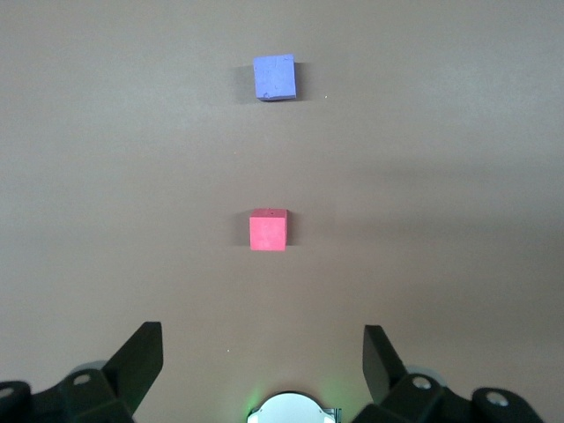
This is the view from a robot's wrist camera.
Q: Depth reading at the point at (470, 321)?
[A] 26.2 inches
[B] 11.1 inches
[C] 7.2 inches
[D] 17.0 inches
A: [A] 26.2 inches
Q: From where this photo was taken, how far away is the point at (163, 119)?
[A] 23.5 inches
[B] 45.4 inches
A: [A] 23.5 inches
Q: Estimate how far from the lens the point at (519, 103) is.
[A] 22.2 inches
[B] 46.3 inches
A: [A] 22.2 inches
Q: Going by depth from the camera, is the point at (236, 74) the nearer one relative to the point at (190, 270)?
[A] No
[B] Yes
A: [B] Yes
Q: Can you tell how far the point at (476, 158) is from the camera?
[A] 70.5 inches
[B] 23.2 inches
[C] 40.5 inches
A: [B] 23.2 inches
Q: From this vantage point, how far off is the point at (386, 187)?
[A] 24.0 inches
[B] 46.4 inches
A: [A] 24.0 inches
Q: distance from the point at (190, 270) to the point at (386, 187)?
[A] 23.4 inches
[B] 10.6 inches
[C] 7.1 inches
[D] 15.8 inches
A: [D] 15.8 inches
